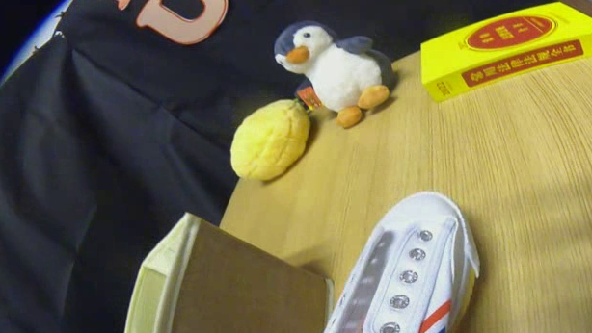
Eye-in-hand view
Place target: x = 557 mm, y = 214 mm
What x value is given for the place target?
The x value for the place target is 557 mm.
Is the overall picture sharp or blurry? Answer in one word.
Blurry
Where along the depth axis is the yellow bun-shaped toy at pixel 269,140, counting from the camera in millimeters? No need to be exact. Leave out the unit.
563
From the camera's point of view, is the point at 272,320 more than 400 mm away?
no
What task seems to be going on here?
The items may be set out for a robot or hand-held gripper to pick up or arrange, but no action is clearly under way.
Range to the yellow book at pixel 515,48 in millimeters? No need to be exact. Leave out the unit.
303
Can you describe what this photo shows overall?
A tilted view shows a wooden surface with a plush penguin, a yellow plush toy, a white shoe and a thick yellow book with red markings. A brown box-like or book-like object stands in the foreground. Black cloth hangs behind and to the left of the surface.
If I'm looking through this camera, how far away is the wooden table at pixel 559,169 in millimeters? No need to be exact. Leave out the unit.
196
